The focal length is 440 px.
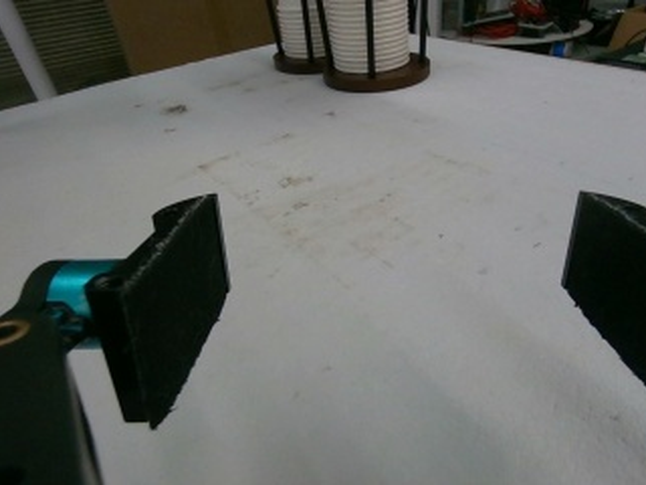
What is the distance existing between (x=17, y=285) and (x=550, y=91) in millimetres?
392

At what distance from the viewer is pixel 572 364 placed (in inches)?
5.59

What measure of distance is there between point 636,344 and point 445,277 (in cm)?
10.9

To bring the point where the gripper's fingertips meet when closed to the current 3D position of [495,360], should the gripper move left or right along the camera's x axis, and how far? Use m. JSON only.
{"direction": "right", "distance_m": 0.042}

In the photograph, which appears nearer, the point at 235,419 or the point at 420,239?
the point at 235,419

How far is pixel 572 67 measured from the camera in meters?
0.40

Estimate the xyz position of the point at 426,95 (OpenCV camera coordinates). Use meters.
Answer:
(0.092, -0.129, 0.379)

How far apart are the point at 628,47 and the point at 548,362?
1494 mm

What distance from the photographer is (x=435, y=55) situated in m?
0.48

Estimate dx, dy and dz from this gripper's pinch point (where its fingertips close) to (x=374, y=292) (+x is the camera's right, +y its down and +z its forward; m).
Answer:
(0.004, 0.015, 0.075)

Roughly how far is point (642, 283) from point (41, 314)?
104 mm

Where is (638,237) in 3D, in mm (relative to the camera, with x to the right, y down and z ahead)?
(60, -1, 77)

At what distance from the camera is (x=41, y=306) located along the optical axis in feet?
0.26

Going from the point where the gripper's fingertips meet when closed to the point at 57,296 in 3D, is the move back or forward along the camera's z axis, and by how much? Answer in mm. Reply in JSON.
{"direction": "back", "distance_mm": 31}

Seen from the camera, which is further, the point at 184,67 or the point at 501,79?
the point at 184,67

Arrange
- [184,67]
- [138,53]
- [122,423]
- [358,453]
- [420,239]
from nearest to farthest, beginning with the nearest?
[358,453]
[122,423]
[420,239]
[184,67]
[138,53]

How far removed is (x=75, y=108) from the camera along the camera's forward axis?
0.47m

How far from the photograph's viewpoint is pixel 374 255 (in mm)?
206

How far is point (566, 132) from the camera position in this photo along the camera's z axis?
28.6 centimetres

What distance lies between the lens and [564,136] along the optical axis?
11.06 inches

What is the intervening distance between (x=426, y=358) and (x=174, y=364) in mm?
97

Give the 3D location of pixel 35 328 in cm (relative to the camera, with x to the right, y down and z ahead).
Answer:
(-4.3, 1.3, 6.9)

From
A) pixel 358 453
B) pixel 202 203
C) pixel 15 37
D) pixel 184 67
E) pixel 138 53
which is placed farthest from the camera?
pixel 138 53

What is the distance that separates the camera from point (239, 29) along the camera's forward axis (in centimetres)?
182.2

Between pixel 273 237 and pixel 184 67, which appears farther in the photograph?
pixel 184 67

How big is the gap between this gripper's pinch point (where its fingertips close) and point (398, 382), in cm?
5.6

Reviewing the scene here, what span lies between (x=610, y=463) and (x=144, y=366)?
0.406ft
